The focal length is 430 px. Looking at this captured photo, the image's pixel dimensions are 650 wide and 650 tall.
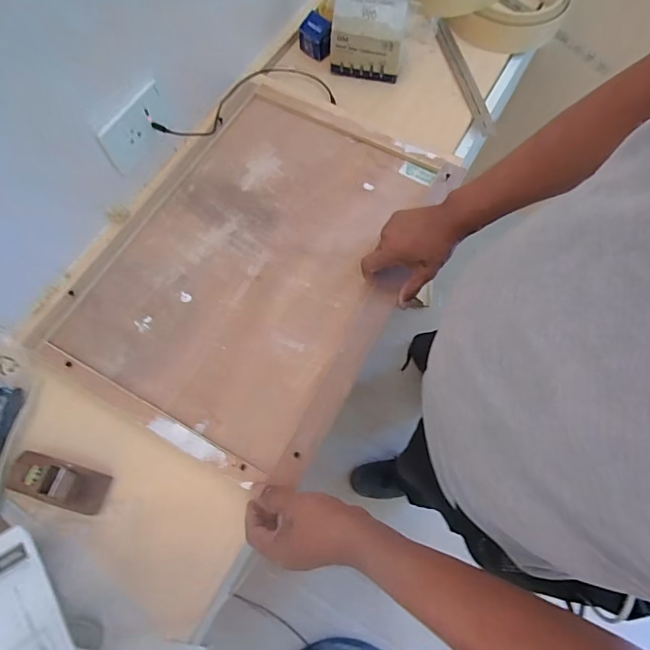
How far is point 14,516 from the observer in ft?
1.581

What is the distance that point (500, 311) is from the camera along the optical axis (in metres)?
0.281

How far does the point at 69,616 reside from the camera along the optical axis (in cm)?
44.1

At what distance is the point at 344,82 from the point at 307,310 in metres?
0.471

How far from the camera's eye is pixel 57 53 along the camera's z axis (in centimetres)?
78.0

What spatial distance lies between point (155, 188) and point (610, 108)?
1.938 ft

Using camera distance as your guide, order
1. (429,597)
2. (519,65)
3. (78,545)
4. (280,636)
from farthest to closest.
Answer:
(280,636) > (519,65) > (78,545) > (429,597)

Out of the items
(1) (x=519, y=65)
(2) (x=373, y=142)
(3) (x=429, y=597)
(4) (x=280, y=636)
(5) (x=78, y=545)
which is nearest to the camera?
(3) (x=429, y=597)

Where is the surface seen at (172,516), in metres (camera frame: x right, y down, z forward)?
(-0.178, 0.223, 0.496)

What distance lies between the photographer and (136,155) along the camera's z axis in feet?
2.054

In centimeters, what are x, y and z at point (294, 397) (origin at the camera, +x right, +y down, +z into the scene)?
(-3.9, 9.0, 53.3)

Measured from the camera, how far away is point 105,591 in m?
0.460

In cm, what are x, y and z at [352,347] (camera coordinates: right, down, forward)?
(3.6, 3.0, 56.0)

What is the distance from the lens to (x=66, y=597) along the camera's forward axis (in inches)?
17.72

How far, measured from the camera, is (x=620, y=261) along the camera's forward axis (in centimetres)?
20.3

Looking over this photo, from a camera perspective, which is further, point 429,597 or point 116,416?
point 116,416

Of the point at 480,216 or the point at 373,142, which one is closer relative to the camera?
the point at 480,216

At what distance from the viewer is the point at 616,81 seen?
1.253 ft

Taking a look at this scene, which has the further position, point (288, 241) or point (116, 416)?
point (288, 241)

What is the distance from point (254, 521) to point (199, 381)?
0.183 metres

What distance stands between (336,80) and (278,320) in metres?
0.493

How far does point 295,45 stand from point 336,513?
0.797 meters

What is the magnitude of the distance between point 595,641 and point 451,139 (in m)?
0.707
